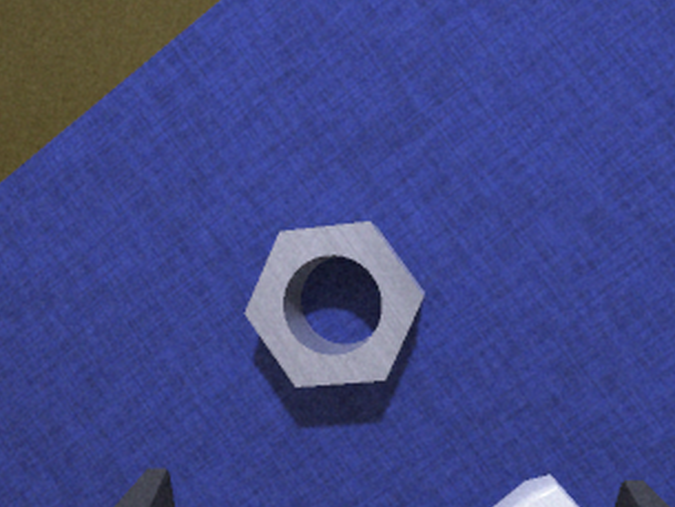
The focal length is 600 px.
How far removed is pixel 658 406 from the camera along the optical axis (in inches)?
5.99

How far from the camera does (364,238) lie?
144 millimetres

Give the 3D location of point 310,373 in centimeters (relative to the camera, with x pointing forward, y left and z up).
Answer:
(14.6, 0.6, -3.0)

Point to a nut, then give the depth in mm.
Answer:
(293,326), 151 mm

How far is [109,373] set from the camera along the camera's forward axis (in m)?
0.176

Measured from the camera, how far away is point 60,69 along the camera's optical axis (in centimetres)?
89.2

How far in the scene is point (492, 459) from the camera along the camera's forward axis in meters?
0.159

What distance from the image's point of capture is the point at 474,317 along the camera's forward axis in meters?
0.160

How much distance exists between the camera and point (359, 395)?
16.4 centimetres

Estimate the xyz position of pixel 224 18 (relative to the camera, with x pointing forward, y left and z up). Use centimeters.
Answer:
(17.2, 3.2, 6.6)

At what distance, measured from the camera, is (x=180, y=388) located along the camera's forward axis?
0.566 ft
